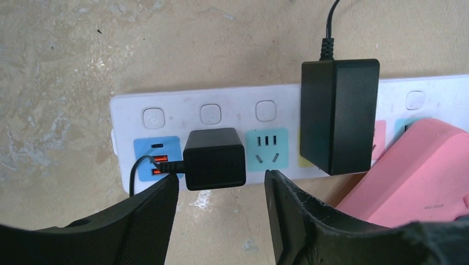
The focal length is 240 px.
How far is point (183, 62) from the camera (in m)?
0.198
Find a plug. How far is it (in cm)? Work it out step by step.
Location: (339, 81)
Endpoints: (331, 174), (341, 60)
Apparent span = sqrt((341 - 331)^2 + (174 - 60)^2) = 114 px
Real span: about 6.9 cm
Distance from the camera = focal length * real span / apparent span = 240 * 6.9 / 114 = 14.5 cm
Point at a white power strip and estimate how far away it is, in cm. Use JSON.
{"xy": [258, 110], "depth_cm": 18.0}
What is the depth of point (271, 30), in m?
0.200
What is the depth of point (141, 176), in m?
0.182
